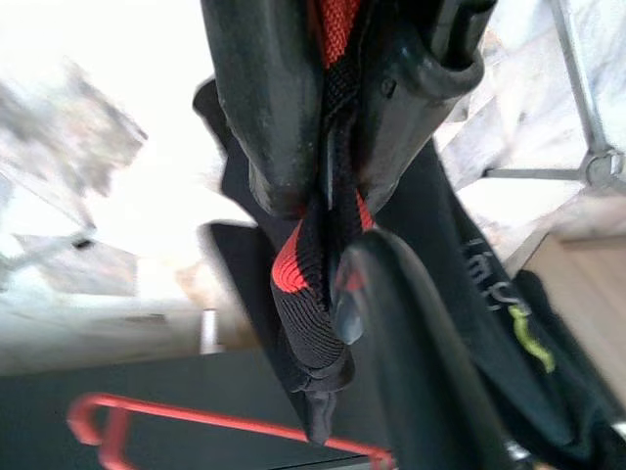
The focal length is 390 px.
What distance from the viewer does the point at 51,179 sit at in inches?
35.75

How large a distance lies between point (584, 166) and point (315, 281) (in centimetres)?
85.4

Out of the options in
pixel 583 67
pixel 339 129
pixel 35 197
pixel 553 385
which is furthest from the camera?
pixel 35 197

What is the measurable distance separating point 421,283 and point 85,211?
1.11 m

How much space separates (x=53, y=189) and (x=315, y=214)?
107.0 cm

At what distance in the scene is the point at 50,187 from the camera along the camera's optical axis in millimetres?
924

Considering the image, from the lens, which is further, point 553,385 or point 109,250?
point 109,250

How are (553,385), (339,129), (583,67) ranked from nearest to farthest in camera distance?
(339,129)
(553,385)
(583,67)

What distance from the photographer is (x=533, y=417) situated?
332 millimetres

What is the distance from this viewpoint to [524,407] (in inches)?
13.20

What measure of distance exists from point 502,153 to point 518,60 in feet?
0.82

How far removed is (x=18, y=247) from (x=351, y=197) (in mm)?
1280

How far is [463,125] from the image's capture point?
949 mm

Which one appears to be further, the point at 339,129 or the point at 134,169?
the point at 134,169

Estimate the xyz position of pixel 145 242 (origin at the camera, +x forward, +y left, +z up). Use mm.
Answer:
(1093, 469, -9)

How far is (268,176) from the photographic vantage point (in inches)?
2.72

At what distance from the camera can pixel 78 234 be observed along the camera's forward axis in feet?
3.43

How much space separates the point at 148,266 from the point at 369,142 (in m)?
1.22

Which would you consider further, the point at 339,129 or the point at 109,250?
the point at 109,250

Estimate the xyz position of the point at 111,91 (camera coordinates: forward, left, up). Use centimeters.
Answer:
(77.2, 40.0, 29.3)

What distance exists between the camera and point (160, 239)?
1095 millimetres

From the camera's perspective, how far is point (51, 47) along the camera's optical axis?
2.305ft

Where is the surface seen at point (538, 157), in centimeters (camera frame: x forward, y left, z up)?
(105.6, -61.9, 22.3)
